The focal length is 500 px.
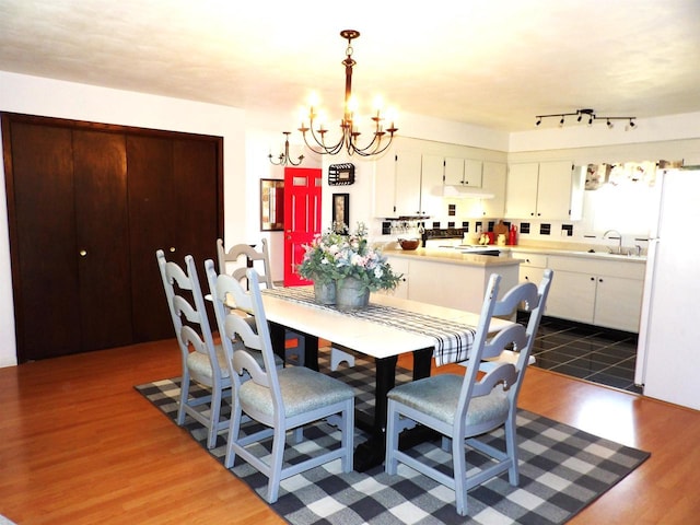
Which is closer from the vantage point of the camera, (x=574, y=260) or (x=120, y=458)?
(x=120, y=458)

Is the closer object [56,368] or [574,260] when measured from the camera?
[56,368]

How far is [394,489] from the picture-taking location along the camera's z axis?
7.86 feet

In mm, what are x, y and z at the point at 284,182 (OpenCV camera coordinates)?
(-1005, -1242, 7797)

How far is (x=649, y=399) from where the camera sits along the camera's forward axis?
3598 mm

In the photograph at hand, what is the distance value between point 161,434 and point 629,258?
15.8 ft

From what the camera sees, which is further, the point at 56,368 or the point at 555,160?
the point at 555,160

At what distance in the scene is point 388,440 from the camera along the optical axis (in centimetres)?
250

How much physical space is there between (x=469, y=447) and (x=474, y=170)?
4212 mm

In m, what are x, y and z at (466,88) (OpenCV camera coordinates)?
(0.96, -1.44, 4.17)

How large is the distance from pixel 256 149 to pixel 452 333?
651 centimetres

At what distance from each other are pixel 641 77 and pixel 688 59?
0.46 metres

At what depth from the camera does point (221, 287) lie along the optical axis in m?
2.39

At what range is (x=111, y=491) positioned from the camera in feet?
7.73

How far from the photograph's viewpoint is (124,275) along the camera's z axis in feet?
15.3

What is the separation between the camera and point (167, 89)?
4301 mm

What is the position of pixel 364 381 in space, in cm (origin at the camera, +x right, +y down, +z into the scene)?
(11, 90, 384)

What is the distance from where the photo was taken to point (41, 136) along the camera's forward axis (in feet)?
13.5

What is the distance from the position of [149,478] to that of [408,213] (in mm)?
3962

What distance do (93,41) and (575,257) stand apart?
16.9 ft

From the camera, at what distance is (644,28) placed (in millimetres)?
2742

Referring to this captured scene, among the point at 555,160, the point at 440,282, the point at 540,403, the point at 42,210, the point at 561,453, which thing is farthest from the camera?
the point at 555,160

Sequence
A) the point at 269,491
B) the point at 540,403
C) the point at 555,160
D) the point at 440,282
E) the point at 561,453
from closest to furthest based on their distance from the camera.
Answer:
the point at 269,491
the point at 561,453
the point at 540,403
the point at 440,282
the point at 555,160
